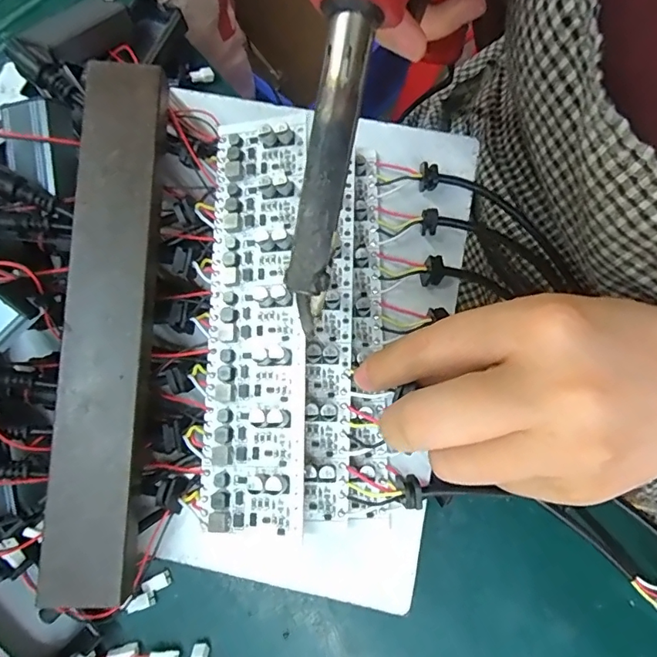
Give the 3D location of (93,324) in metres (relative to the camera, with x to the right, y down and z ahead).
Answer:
(-0.090, -0.002, 0.182)

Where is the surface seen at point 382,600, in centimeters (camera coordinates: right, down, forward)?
(2.2, 10.9, 19.2)

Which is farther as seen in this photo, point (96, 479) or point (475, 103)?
point (475, 103)

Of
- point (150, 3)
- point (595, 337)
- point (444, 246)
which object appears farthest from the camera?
point (150, 3)

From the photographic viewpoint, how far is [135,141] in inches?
7.60

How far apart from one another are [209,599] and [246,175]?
0.199 metres

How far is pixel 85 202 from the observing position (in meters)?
0.188

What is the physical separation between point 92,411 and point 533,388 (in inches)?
6.04

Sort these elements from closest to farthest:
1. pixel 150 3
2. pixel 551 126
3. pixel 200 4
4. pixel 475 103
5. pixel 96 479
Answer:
pixel 96 479, pixel 551 126, pixel 150 3, pixel 475 103, pixel 200 4

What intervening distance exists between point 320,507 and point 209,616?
96 millimetres

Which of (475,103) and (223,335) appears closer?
(223,335)

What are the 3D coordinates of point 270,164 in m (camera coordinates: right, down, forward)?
(-0.025, -0.071, 0.206)

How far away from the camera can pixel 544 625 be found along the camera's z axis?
8.77 inches

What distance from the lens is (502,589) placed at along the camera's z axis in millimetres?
226

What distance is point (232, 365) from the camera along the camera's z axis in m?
0.191

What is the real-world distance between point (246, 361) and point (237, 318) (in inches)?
0.72

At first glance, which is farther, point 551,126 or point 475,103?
point 475,103

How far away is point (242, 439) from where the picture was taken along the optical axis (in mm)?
185

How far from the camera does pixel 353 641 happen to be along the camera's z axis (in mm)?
224

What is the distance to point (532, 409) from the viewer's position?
5.29 inches

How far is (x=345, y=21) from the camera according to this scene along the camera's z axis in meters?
0.144

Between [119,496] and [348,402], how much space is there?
9.4cm

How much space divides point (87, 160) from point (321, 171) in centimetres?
10.4
